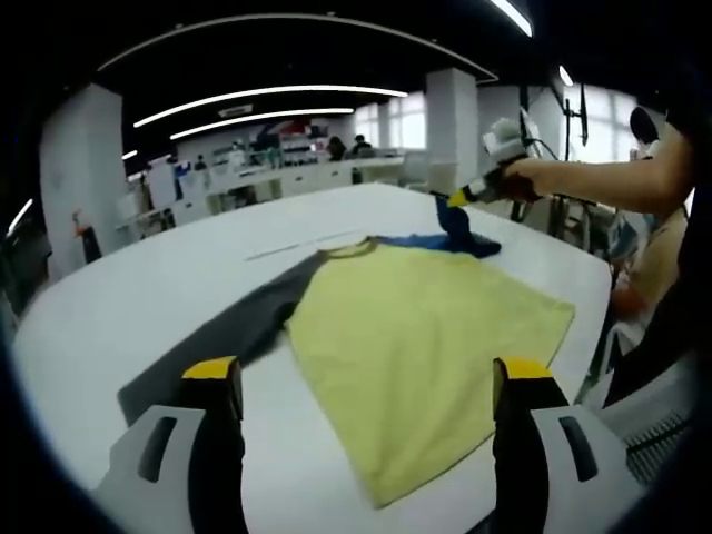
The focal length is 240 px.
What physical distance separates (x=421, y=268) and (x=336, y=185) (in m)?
2.335

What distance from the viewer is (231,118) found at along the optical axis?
410.4 centimetres

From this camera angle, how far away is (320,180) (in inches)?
95.53

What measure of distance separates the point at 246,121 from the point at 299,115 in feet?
4.448

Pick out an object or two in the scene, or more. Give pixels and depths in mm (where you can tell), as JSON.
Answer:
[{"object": "table", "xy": [134, 289]}, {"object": "shirt", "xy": [417, 339], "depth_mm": 261}]

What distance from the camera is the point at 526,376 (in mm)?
73

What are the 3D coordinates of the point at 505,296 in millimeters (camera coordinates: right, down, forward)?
(215, 51, 315)

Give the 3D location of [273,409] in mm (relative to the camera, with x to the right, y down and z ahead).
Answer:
(-91, 144, 186)

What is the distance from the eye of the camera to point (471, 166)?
387.3 centimetres

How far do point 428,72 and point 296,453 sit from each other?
16.731 feet

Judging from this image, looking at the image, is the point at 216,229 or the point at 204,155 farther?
the point at 204,155

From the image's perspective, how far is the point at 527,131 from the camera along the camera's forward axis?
58.9cm

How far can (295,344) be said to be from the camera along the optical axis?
26.2 cm

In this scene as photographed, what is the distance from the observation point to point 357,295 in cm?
34.1

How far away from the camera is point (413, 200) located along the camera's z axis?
85.5 cm

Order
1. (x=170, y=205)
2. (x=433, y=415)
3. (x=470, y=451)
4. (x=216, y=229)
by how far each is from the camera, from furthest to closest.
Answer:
(x=170, y=205)
(x=216, y=229)
(x=433, y=415)
(x=470, y=451)

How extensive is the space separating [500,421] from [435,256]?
0.382 metres

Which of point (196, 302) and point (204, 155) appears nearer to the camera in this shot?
point (196, 302)
